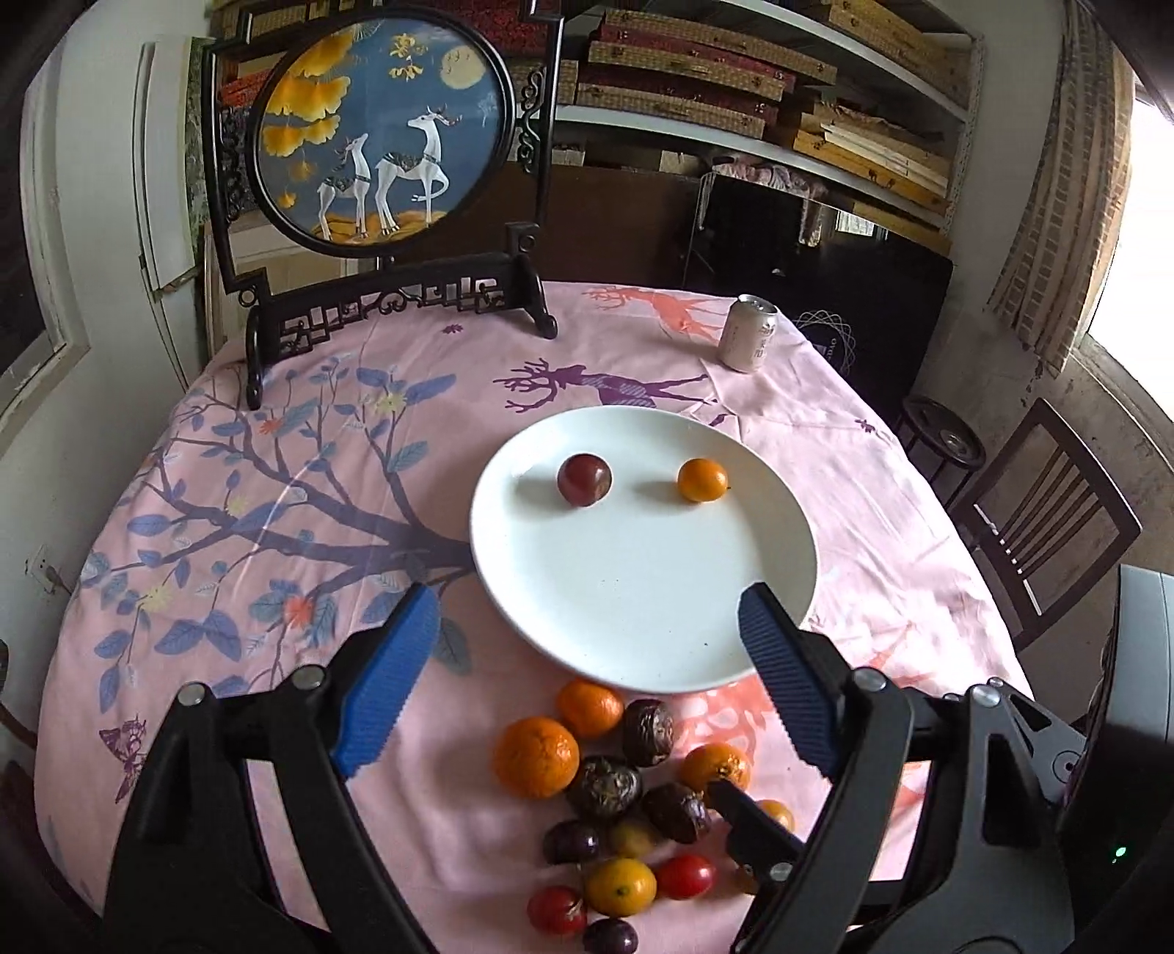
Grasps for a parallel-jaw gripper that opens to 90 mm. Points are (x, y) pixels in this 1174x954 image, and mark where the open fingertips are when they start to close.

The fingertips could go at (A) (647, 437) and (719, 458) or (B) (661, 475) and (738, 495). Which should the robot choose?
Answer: B

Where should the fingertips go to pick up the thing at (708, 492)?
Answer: [[669, 476], [731, 495]]

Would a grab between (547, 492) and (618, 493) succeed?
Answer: Yes

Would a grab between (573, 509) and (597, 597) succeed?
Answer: No

